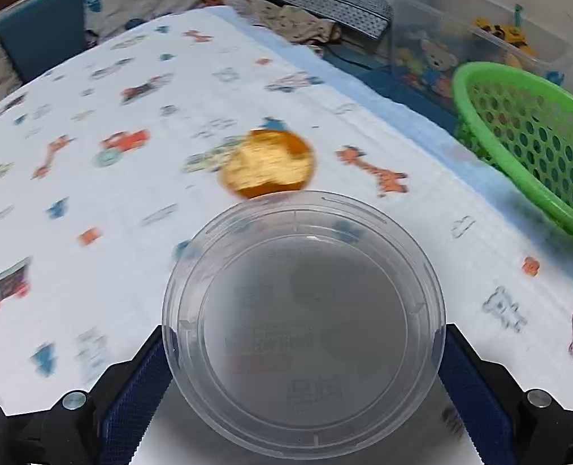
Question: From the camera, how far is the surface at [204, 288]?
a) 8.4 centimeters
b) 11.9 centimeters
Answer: b) 11.9 centimeters

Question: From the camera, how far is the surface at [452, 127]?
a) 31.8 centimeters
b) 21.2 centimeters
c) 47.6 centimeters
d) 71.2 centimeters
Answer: d) 71.2 centimeters

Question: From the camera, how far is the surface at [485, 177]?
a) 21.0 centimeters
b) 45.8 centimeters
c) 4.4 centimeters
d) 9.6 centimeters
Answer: a) 21.0 centimeters

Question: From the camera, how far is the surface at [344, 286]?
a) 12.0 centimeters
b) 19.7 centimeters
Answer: a) 12.0 centimeters

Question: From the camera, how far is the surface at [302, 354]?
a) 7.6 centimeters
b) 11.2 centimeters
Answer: b) 11.2 centimeters

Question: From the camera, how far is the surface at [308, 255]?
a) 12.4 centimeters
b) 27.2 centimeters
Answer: a) 12.4 centimeters

